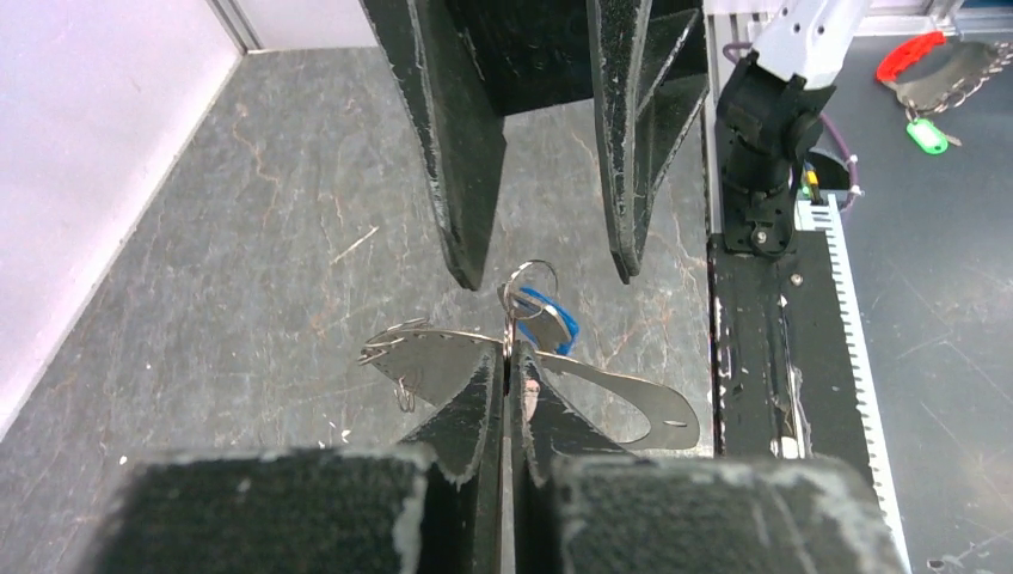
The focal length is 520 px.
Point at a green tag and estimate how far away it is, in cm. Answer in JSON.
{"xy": [929, 138], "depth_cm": 55.8}
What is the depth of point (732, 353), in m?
0.473
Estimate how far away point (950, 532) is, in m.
0.380
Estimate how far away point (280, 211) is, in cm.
63.9
